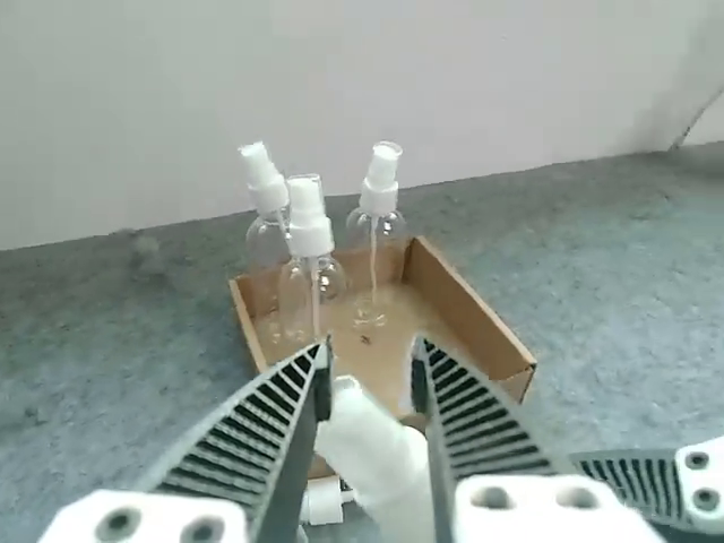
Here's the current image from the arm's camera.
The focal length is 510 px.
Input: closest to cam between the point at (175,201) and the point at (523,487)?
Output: Pretty sure it's the point at (523,487).
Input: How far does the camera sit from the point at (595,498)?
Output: Approximately 0.075 m.
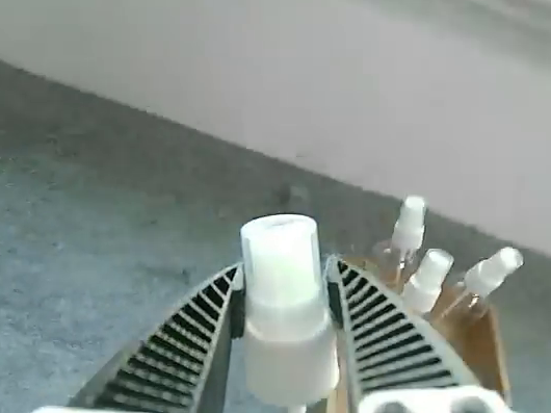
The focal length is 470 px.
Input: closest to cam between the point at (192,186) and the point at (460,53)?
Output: Pretty sure it's the point at (460,53).
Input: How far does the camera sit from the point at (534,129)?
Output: Approximately 0.470 m.
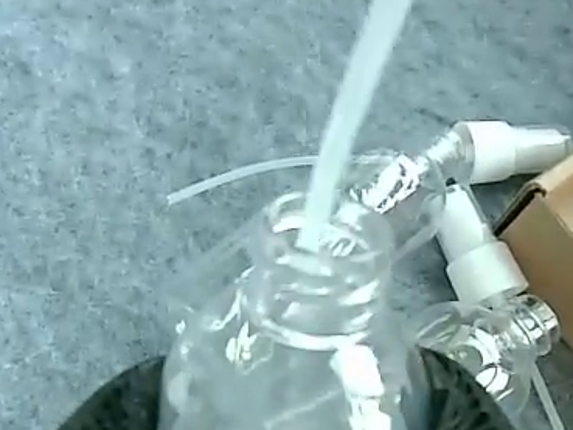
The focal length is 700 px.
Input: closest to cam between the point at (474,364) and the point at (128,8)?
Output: Pretty sure it's the point at (474,364).
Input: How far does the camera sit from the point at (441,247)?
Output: Approximately 0.237 m.
